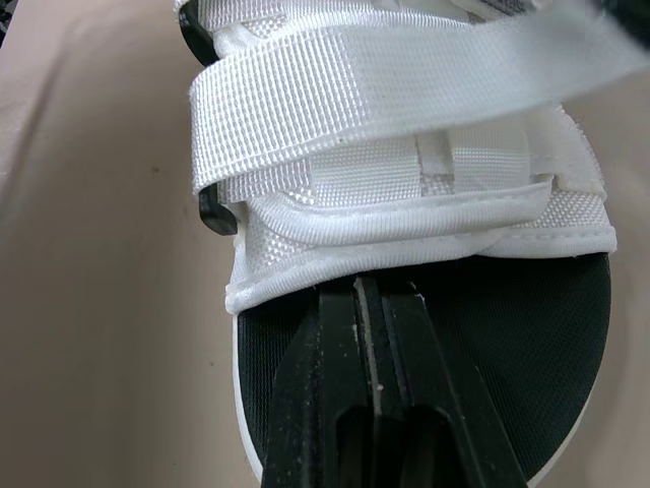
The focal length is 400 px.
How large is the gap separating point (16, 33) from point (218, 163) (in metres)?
0.26

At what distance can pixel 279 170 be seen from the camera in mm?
82

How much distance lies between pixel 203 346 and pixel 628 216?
164mm

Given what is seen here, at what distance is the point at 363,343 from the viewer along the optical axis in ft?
0.21

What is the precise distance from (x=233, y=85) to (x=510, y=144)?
0.06 meters

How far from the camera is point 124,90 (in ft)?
0.68

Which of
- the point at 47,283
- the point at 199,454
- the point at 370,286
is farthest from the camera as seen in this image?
the point at 47,283

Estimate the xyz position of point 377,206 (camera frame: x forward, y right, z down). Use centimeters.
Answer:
(7.9, 1.1, -0.7)

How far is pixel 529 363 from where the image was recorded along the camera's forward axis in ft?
0.29

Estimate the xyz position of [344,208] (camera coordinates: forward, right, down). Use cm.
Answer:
(8.0, 0.5, -0.6)

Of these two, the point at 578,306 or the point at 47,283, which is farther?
the point at 47,283

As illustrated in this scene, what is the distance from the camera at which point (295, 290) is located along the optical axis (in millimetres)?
84

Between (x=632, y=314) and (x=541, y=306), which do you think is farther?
(x=632, y=314)

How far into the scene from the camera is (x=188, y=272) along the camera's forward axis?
14.4cm

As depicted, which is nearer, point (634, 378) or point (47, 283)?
point (634, 378)

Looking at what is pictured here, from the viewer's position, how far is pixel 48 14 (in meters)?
0.25

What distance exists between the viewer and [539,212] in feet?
0.29

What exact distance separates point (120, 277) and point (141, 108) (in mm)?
98

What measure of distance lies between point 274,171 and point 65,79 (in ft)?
0.66

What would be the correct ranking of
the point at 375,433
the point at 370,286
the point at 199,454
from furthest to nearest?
the point at 199,454
the point at 370,286
the point at 375,433

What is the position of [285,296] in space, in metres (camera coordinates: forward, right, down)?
(0.092, -0.008, 0.013)

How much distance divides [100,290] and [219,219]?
81 mm

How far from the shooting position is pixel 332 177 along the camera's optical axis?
81 mm
